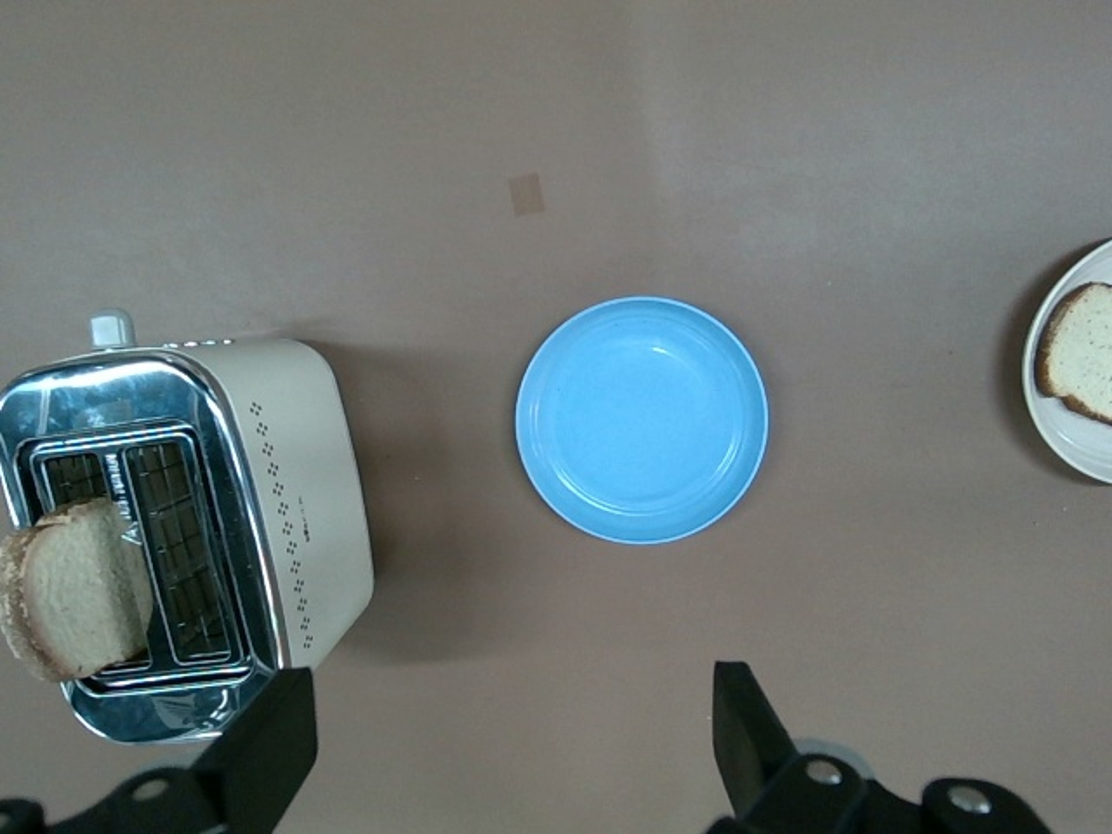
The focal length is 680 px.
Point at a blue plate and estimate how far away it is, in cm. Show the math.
Location: (643, 419)
Endpoints: (515, 421), (768, 421)
Size in the image = 768 - 515 = 253 px
Actual size ≈ 20.0 cm
Distance = focal length * actual size / size in the image = 680 * 20.0 / 253 = 53.8 cm
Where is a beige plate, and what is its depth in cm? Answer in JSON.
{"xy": [1086, 449], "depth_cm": 52.8}
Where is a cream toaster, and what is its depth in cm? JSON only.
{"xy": [297, 471], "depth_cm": 46.1}
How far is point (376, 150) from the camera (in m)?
0.535
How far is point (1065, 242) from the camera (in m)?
0.515
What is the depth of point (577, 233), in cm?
53.6
